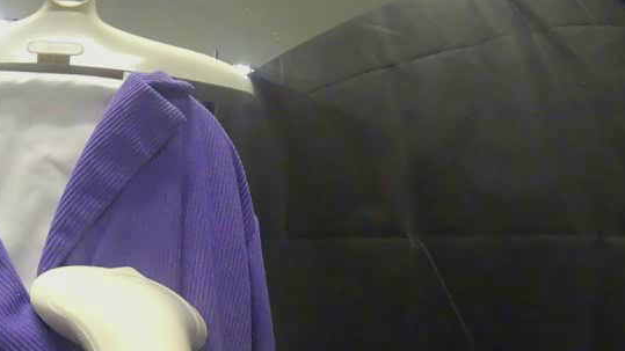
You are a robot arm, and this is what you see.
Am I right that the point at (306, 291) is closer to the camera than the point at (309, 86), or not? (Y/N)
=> Y
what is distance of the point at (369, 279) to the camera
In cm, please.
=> Close to 67.9 cm.
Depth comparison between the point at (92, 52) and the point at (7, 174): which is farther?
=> Farther: the point at (92, 52)
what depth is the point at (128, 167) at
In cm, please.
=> The depth is 21.3 cm.
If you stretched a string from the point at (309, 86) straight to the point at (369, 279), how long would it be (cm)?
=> The distance is about 52.5 cm.
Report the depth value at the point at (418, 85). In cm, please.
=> The camera is 71.6 cm from the point at (418, 85).
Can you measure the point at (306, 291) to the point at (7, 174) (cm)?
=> About 66.7 cm, straight-line.
